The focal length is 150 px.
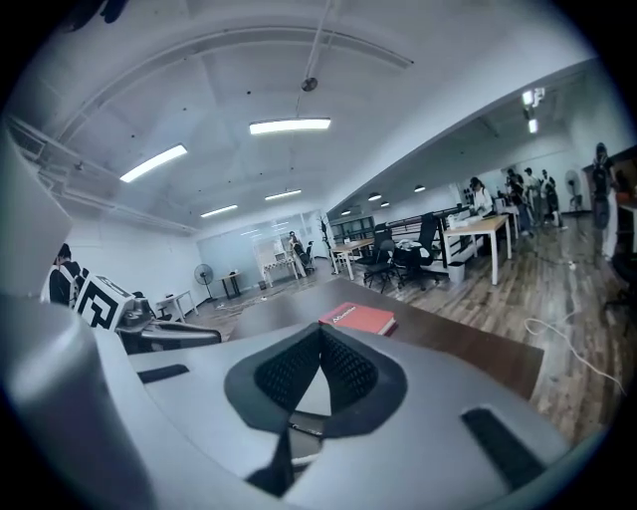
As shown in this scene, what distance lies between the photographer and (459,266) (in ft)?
5.416

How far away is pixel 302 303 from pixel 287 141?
3643 millimetres

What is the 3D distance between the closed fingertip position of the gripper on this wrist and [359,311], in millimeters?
497

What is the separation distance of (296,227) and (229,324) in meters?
3.738

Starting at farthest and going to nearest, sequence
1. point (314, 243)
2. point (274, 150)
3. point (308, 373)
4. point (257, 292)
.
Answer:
point (314, 243) > point (257, 292) > point (274, 150) > point (308, 373)

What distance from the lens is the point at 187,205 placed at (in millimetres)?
3950

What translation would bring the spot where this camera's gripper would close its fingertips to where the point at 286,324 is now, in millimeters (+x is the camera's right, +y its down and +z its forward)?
(-154, 286, 547)

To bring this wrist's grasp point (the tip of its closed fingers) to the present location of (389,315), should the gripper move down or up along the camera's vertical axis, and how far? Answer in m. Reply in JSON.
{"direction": "down", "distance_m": 0.163}

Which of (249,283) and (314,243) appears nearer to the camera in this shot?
(249,283)

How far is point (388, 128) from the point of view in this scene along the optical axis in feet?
6.723

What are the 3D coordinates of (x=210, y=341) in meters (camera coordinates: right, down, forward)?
(-0.147, 0.119, 0.156)

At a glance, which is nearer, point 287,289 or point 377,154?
point 377,154

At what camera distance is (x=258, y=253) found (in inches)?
190.73

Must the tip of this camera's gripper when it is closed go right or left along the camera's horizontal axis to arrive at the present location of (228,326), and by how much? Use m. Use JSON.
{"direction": "left", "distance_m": 1.637}

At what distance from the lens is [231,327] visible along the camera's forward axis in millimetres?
2227

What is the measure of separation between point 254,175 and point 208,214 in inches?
82.41

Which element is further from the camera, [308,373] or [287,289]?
[287,289]

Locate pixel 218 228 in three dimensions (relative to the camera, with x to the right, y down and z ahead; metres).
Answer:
(-3.546, -0.810, 4.604)

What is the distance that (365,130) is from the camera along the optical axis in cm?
248.6

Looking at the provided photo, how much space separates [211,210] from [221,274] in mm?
2200

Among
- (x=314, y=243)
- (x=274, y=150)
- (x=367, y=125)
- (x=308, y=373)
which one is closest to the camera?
(x=308, y=373)

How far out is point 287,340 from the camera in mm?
75

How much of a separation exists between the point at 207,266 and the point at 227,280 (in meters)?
0.880

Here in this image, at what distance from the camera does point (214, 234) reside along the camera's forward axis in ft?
14.940

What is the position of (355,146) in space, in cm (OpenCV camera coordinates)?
(79.7, -237.1, 294.0)

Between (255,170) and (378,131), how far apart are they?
333.1 cm

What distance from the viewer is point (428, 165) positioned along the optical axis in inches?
151.33
